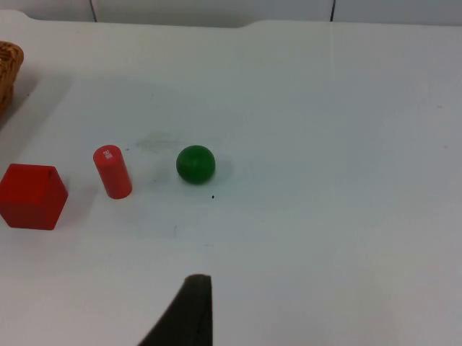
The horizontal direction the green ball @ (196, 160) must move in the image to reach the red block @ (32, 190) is left.
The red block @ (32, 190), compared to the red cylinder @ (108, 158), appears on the left side in the image.
